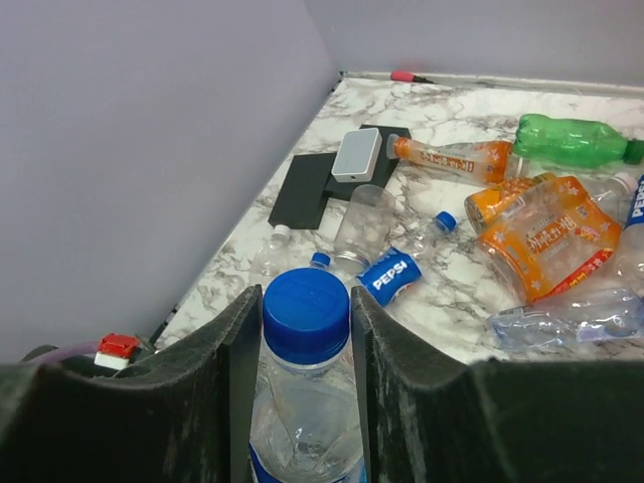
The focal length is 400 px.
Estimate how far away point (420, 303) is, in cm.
55.9
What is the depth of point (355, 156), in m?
0.692
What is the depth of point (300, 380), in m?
0.141
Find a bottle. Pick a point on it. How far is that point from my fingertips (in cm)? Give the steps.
Where the fingertips would meet: at (309, 296), depth ≈ 14.9 cm
Bottle: at (576, 143), depth ≈ 53.1 cm
Ahead = object depth − fingertip depth = 53.1 − 14.9 = 38.2 cm
Right of the fingertips ≈ 34.7 cm
Down from the fingertips ≈ -15.7 cm
Total distance = √(ahead² + right² + down²) = √(38.2² + 34.7² + (-15.7)²) = 53.9 cm
